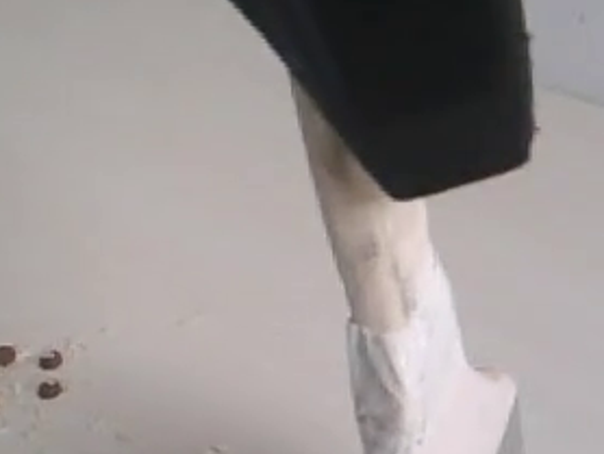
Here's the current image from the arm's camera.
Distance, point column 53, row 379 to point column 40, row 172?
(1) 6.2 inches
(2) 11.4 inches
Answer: (1) 6.2 inches
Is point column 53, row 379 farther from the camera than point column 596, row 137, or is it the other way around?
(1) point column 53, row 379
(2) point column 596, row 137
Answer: (2) point column 596, row 137
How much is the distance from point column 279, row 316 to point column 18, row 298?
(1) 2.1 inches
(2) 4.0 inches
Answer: (2) 4.0 inches
